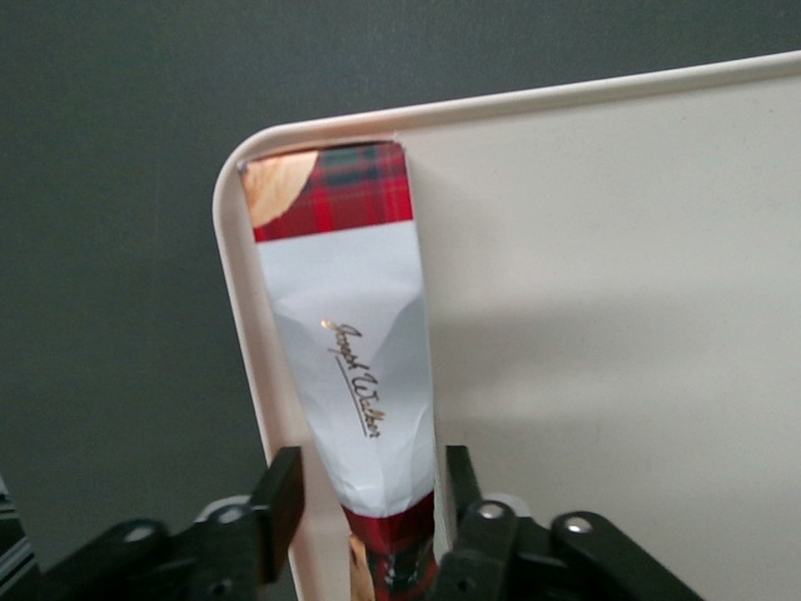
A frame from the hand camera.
Query: the 3d offset from hand to the red cookie box located at (352, 363) in hand frame
In centimetres, please.
Result: 0.2 left, 4.2 up and 2.7 back
